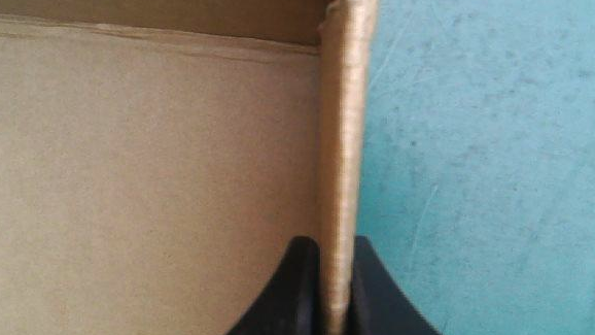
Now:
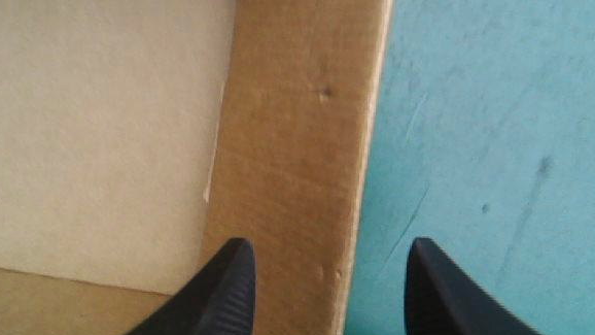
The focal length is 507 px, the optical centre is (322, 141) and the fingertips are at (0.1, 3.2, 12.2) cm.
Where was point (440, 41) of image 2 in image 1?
[450, 110]
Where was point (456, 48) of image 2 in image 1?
[474, 118]
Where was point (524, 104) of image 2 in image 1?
[574, 191]
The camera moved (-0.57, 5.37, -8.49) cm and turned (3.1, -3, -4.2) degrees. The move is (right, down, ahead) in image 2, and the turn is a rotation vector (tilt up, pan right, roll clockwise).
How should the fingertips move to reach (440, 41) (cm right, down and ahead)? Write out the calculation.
Same point in image 1: (450, 110)
Lens distortion: small
Without the rotation = (450, 110) rotated by (-3.1, 3, 4.2) degrees = (479, 148)
Disparity in y = 148 - 41 = 107 px
Pixels from centre = 148 - 141 = 7 px
Depth = (focal length × move down - pixels from centre × move ahead) / disparity = (507 × 5.37 - 7 × (-8.49)) / 107 = (2722.59 - (-59.43)) / 107 = 2782.02 / 107 = 26.0 cm
Right of the camera = (x - centre x) × depth / focal length = (440 - 322) × 26.0 / 507 = 6.1 cm
Down from the camera = (y - centre y) × depth / focal length = (41 - 141) × 26.0 / 507 = -5.1 cm
From the fingertips = (right, down, depth) - fingertips = (6.1, -5.1, 26.0) - (0.1, 3.2, 12.2) = (6.0, -8.3, 13.8) cm
Between the fingers? no
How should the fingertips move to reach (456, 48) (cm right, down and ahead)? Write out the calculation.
Same point in image 1: (474, 118)
Lens distortion: small
Without the rotation = (474, 118) rotated by (-3.1, 3, 4.2) degrees = (504, 158)
Disparity in y = 158 - 48 = 110 px
Pixels from centre = 158 - 141 = 17 px
Depth = (focal length × move down - pixels from centre × move ahead) / disparity = (507 × 5.37 - 17 × (-8.49)) / 110 = (2722.59 - (-144.33)) / 110 = 2866.92 / 110 = 26.1 cm
Right of the camera = (x - centre x) × depth / focal length = (456 - 322) × 26.1 / 507 = 6.9 cm
Down from the camera = (y - centre y) × depth / focal length = (48 - 141) × 26.1 / 507 = -4.8 cm
From the fingertips = (right, down, depth) - fingertips = (6.9, -4.8, 26.1) - (0.1, 3.2, 12.2) = (6.8, -8.0, 13.9) cm
Between the fingers? no
